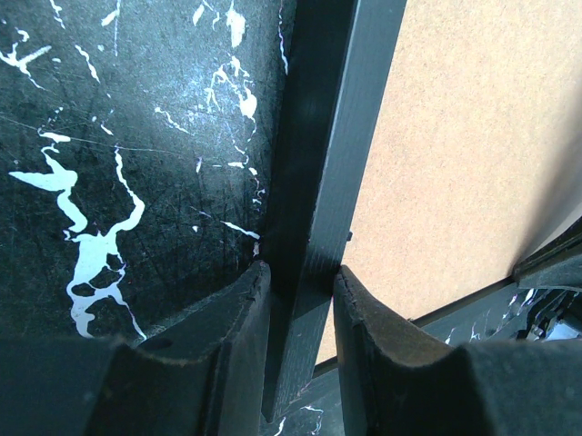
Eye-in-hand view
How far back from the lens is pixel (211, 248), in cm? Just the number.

13.8

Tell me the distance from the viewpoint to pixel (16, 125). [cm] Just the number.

9.1

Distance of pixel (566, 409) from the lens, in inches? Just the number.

1.1

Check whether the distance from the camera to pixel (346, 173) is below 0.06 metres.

No

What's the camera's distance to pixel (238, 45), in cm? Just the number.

11.1

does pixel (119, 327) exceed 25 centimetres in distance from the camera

No

